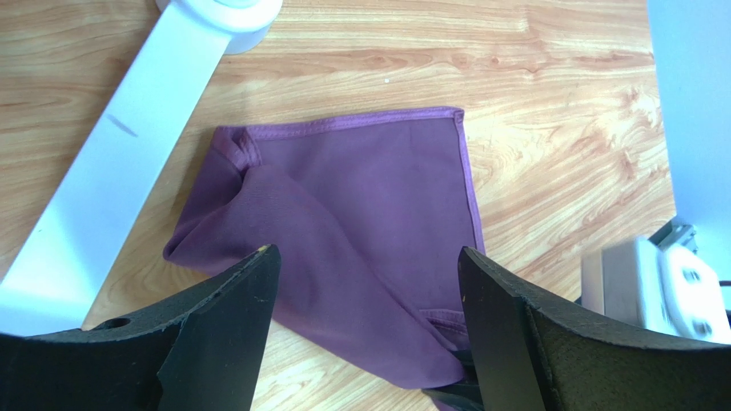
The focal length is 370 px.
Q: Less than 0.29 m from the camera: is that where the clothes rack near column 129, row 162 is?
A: Yes
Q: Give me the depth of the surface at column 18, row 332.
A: 13.4 cm
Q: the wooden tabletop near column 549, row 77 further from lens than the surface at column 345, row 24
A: Yes
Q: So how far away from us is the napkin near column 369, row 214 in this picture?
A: 25.0 cm
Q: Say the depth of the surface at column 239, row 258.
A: 18.1 cm
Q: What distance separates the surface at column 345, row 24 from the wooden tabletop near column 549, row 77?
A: 25.1 cm
